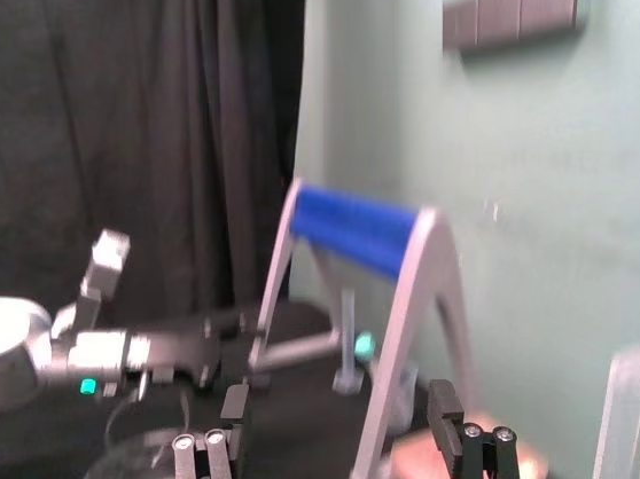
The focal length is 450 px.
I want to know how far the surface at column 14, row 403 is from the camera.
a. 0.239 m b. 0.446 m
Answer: b
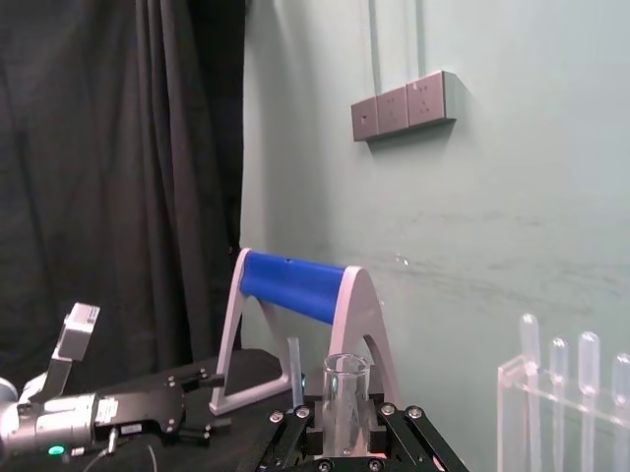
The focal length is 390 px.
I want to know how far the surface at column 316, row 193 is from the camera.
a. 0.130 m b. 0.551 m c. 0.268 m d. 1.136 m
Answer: d
